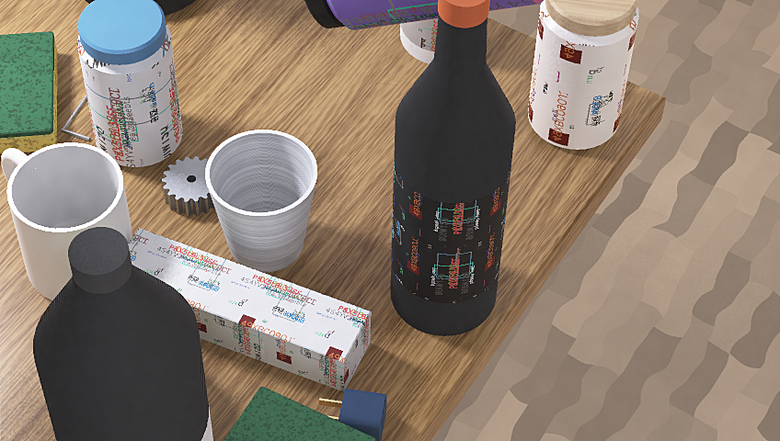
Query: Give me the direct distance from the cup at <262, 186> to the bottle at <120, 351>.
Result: Approx. 0.38 meters.
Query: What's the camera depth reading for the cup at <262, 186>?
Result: Approx. 1.22 meters.
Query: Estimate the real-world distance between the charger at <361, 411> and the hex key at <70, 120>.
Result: Approx. 0.36 meters.
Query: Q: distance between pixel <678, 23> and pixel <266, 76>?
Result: Approx. 1.46 meters.
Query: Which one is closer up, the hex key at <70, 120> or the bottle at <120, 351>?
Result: The bottle.
